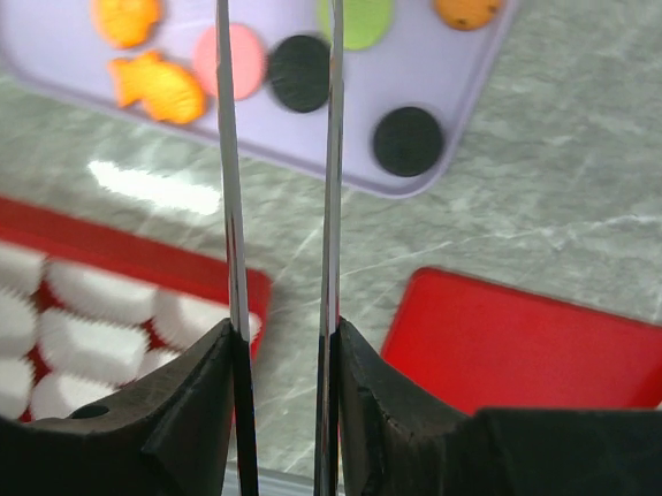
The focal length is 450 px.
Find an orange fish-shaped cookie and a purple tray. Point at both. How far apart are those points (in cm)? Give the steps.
Orange fish-shaped cookie: at (172, 97), depth: about 28.2 cm
Purple tray: at (430, 66), depth: about 28.8 cm
Offset in the image plane: about 16.5 cm
Depth offset = 28.8 - 28.2 = 0.6 cm
Total distance = sqrt(offset in the image plane^2 + depth offset^2) = sqrt(16.5^2 + 0.6^2) = 16.5 cm
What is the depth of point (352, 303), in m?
0.36
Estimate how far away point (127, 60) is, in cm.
28.6
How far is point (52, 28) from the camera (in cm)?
28.4
